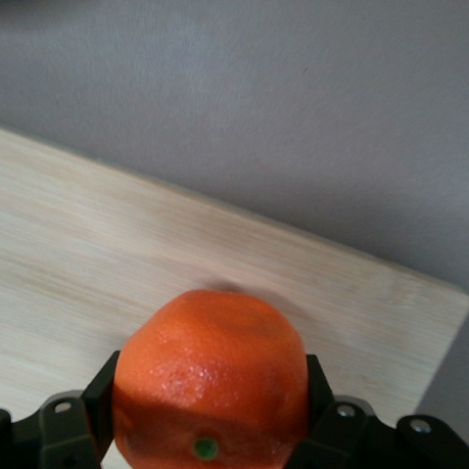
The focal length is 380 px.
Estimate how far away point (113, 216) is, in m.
0.171
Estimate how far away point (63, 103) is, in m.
0.173
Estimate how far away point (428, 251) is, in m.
0.181
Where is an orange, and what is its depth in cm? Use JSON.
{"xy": [211, 392], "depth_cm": 11.5}
